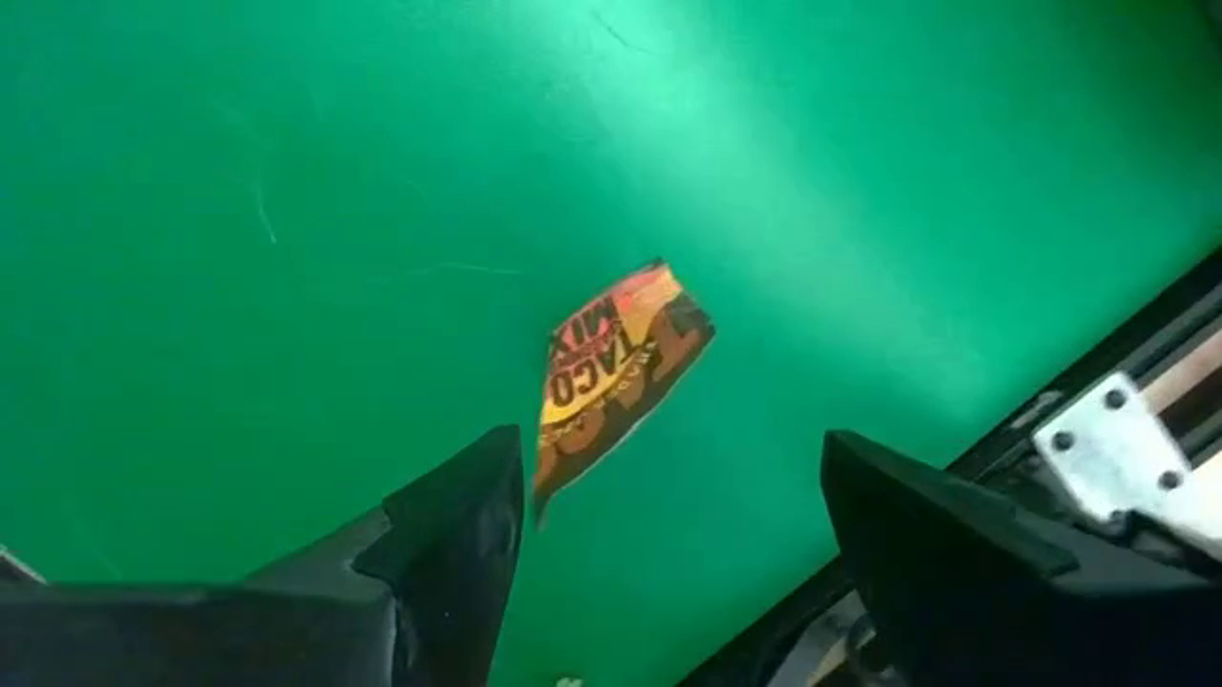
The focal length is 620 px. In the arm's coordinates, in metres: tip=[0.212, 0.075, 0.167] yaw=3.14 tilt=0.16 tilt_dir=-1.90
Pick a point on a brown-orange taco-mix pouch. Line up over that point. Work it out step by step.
Brown-orange taco-mix pouch: pixel (615, 373)
Going straight down, the gripper lands at: (644, 363)
Gap right in the picture ≈ -0.007 m
Gap up in the picture ≈ -0.006 m
Picture right, in the arm's axes = (cos(yaw), sin(yaw)) = (cos(3.14), sin(3.14)) = (-1.000, 0.002)
Picture up, in the arm's axes = (-sin(yaw), cos(yaw)) = (-0.002, -1.000)
Move = gap right × picture right + gap up × picture up = -0.007 × (-1.000, 0.002) + (-0.006) × (-0.002, -1.000) = (0.007, 0.006) m
Target = tip + move = (0.212, 0.075) + (0.007, 0.006) = (0.219, 0.081) m
Distance to move = √(0.007² + 0.006²) = 0.009 m
Lined up before the move (within 0.02 m)? 0.009 < 0.02, so yes
